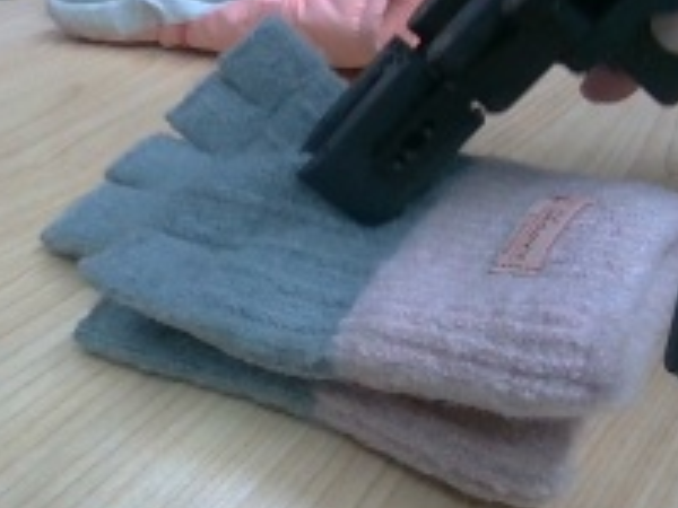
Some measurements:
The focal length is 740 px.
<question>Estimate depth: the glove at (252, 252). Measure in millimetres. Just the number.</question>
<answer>173</answer>
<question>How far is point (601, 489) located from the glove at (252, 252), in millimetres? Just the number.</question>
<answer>87</answer>
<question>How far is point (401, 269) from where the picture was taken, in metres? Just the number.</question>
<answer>0.159</answer>
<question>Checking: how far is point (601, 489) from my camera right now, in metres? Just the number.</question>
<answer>0.157</answer>
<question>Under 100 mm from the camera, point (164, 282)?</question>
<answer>no</answer>
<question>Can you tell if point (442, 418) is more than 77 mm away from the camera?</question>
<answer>yes</answer>
